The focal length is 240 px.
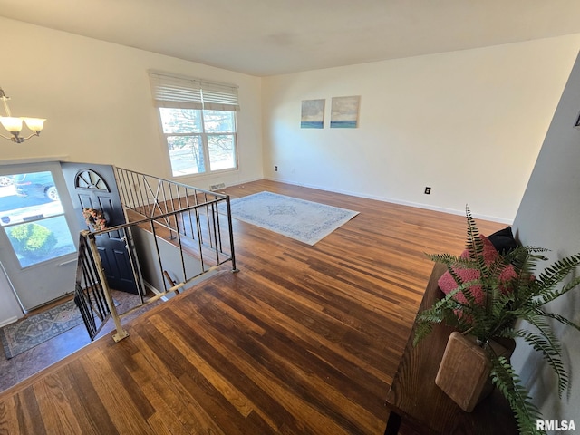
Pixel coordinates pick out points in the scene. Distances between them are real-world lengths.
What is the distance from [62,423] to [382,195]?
4770 millimetres

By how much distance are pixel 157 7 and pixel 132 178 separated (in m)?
2.43

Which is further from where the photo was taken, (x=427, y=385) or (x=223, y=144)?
(x=223, y=144)

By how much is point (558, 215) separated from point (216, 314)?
2064 mm

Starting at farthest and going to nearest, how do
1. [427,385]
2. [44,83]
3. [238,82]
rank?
[238,82], [44,83], [427,385]

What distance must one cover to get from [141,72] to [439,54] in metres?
4.57

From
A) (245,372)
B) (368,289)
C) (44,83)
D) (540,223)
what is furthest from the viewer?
(44,83)

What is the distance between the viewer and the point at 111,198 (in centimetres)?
325

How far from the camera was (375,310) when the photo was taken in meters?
1.91

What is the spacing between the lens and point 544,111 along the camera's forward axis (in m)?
3.01

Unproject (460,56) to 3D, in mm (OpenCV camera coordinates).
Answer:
(2441, -2299, 3361)

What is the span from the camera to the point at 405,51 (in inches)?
136

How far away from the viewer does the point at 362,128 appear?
4.50 m

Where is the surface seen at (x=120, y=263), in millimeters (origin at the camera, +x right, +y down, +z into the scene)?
(-2599, 704, 3617)

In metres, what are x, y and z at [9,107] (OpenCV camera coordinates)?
(-3.31, -1.30, 2.77)

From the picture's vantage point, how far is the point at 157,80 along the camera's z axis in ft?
12.7

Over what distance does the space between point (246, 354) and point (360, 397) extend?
2.37 feet

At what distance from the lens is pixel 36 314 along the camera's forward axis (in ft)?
10.6

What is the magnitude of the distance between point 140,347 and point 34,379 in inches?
20.9

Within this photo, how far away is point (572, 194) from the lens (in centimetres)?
92

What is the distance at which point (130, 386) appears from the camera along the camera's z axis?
1.34 meters

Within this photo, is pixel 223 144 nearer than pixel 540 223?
No

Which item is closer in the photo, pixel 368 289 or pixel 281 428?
pixel 281 428
